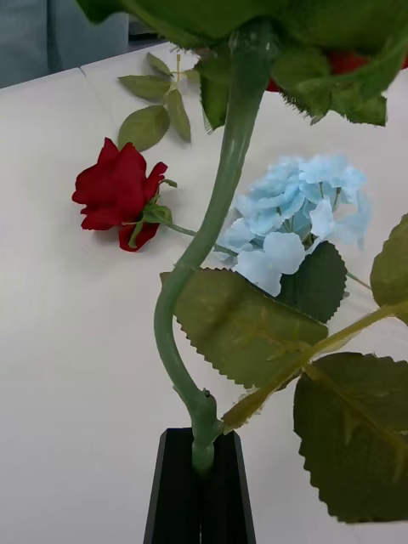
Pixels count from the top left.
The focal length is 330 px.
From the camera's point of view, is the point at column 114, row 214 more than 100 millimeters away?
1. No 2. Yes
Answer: 2
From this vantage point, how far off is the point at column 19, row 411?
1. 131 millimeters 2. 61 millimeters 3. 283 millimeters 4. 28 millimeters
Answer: 3
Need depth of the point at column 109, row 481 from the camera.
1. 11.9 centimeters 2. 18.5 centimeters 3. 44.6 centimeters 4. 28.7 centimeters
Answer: 4
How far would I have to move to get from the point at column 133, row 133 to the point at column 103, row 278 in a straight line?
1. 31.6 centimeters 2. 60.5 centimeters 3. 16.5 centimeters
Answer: 3
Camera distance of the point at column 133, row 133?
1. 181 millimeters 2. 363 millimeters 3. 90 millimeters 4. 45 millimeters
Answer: 2
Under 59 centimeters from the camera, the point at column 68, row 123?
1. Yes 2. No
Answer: 1
